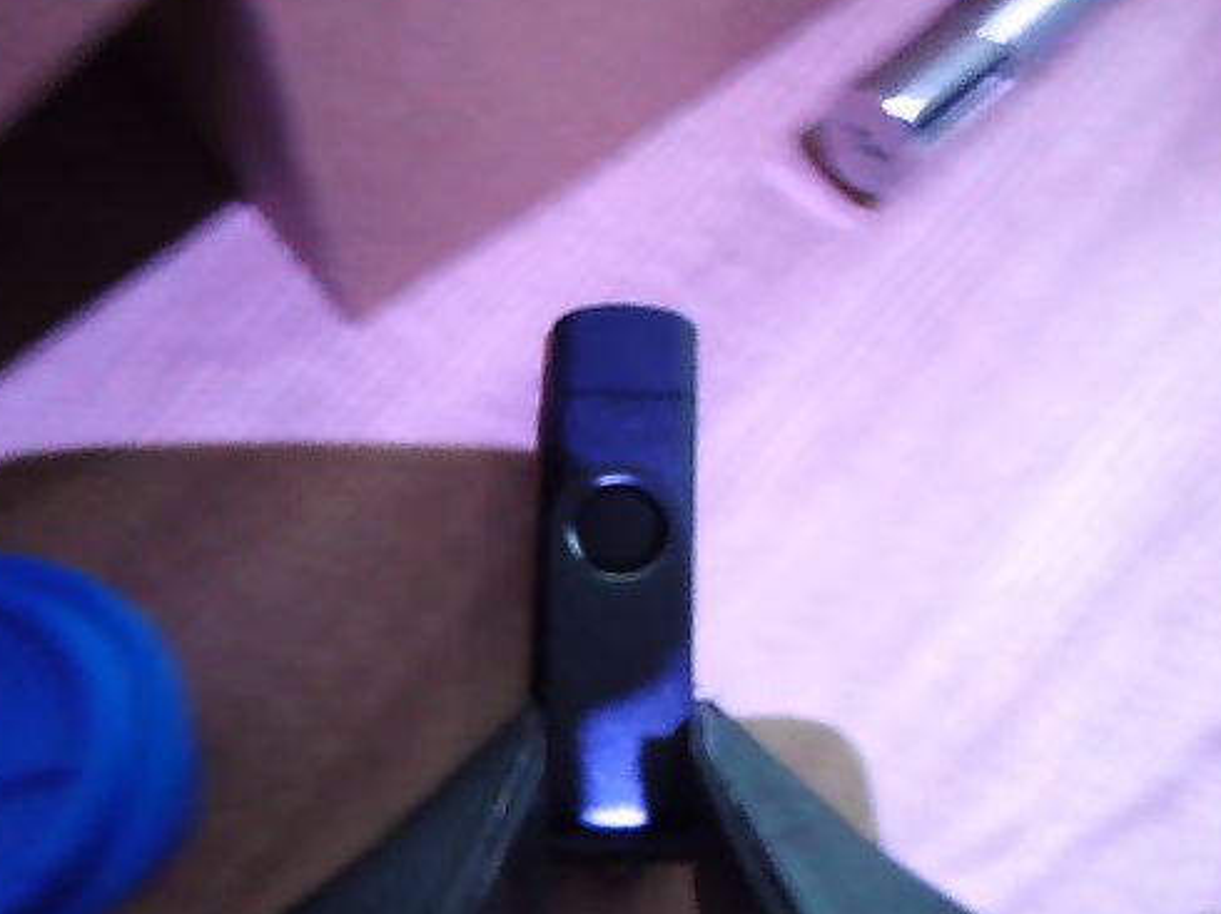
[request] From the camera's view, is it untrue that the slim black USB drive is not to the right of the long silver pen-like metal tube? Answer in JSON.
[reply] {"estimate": "no"}
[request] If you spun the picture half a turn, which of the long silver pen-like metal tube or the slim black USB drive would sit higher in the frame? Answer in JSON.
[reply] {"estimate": "the slim black USB drive"}
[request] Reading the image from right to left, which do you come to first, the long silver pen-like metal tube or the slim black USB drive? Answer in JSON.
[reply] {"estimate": "the long silver pen-like metal tube"}
